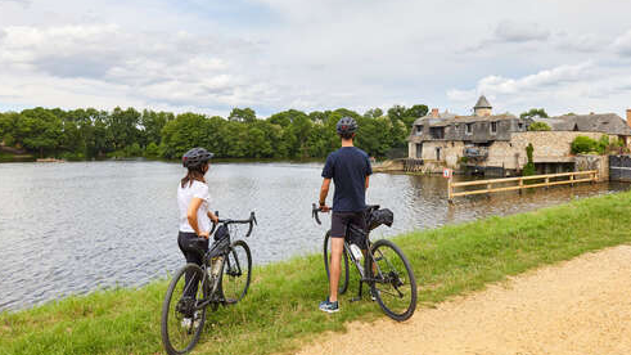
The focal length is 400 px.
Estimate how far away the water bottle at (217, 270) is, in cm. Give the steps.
Edge pixels: (218, 256), (215, 281)
Actual size ≈ 32.6 cm
Apparent size = √((218 − 215)² + (281 − 256)²) = 25 px
Distance from the camera = focal length × actual size ÷ apparent size = 400 × 32.6 ÷ 25 = 521.6 cm
